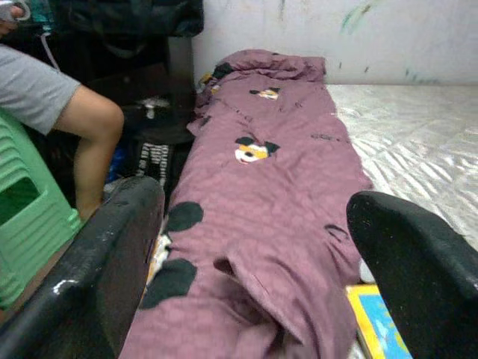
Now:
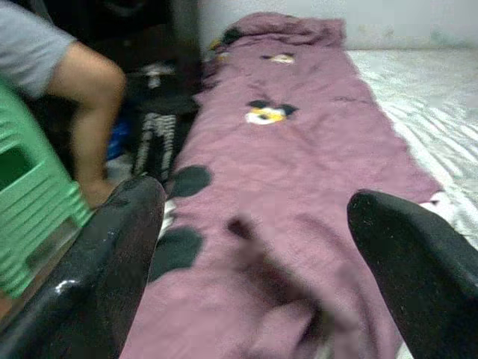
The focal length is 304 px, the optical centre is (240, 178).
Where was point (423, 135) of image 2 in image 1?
[387, 172]
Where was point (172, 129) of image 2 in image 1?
[166, 159]
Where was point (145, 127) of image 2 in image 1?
[141, 156]
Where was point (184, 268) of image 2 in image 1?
[179, 296]
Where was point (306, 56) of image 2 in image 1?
[290, 91]
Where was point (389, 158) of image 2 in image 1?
hidden
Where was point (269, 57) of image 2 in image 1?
[256, 93]
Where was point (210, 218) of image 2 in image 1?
[201, 252]
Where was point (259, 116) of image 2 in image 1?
[245, 153]
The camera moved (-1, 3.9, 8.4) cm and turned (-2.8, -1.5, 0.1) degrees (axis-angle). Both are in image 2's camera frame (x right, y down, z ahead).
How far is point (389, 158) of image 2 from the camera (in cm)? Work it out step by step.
Match in image 1: hidden, so can't triangulate
Estimated depth ≈ 50.7 cm
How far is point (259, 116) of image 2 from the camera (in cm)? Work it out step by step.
Match in image 1: (245, 153)
Lens distortion: small
With the camera's turn undone = (245, 153) rotated by (2.8, 1.5, -0.1) degrees = (253, 138)
Parallax in y = 138 - 116 = 22 px
Pixels from centre = 138 - 178 = -40 px
Depth = (focal length · move down - pixels from centre · move ahead) / parallax = (304 · 3.9 - (-40) · 8.4) / 22 = (1185.6 - (-336)) / 22 = 1521.6 / 22 = 69.2 cm
